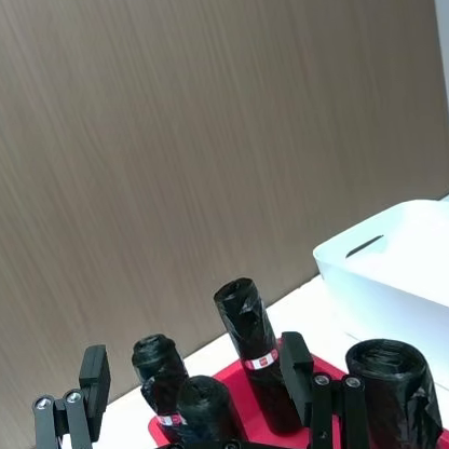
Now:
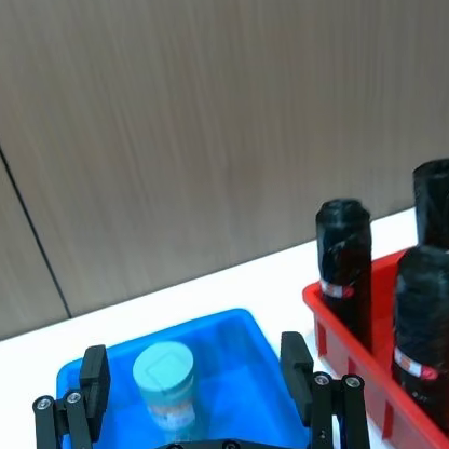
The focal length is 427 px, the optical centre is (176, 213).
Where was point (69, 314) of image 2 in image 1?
out of view
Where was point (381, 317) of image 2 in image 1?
hidden
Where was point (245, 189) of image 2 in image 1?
[104, 327]
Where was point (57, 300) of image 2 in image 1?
out of view
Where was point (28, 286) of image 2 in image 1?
out of view
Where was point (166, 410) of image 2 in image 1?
out of view
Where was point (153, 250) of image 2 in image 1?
[23, 407]
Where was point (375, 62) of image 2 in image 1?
[192, 197]
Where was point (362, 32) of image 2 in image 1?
[174, 177]
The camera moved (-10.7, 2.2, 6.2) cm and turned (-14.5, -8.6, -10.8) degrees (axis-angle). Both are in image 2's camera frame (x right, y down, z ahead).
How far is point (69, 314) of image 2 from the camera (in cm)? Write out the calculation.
Same point in image 1: out of view, so can't triangulate
Depth ≈ 53.3 cm
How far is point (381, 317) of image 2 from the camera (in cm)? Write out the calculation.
Same point in image 1: hidden, so can't triangulate
Depth ≈ 42.3 cm
